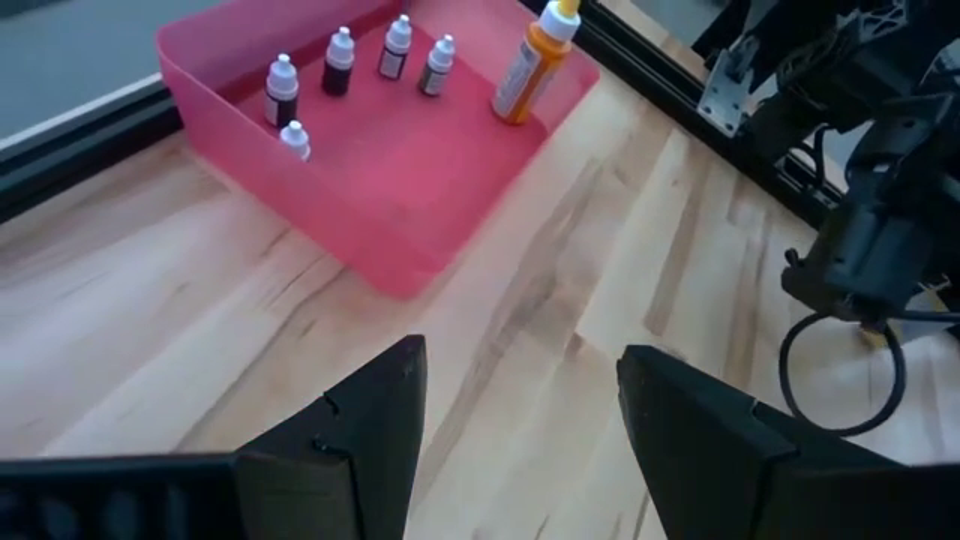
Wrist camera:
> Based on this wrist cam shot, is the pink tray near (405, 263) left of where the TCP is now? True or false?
true
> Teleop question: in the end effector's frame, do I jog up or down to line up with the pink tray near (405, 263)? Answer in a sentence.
Move down.
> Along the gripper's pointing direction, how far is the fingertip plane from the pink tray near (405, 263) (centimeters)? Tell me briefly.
Close to 14.4 centimetres.
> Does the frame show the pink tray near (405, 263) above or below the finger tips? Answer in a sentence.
The pink tray near (405, 263) appears above the finger tips in the frame.
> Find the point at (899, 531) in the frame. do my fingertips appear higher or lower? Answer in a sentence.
The fingertips are higher in the frame.
